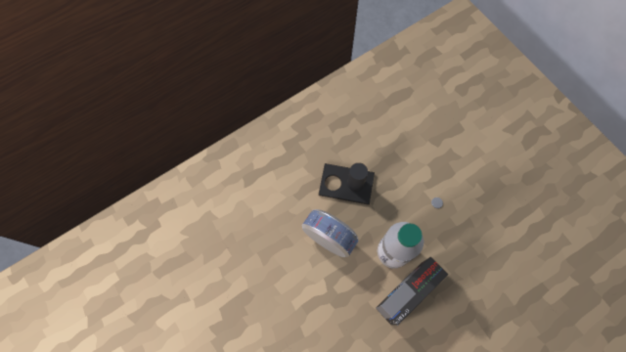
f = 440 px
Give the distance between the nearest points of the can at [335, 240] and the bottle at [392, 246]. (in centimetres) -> 3.4 centimeters
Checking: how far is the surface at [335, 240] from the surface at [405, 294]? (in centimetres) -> 12.3 centimeters
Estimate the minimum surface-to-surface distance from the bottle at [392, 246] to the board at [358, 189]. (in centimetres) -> 5.9 centimeters
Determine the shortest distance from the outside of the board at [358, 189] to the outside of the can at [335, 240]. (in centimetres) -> 4.2 centimeters
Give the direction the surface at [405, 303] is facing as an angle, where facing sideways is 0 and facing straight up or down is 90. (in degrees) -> 90°
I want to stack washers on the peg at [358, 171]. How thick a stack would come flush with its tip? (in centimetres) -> 6.1 centimeters
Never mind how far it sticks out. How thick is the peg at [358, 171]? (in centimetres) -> 2.8 centimeters
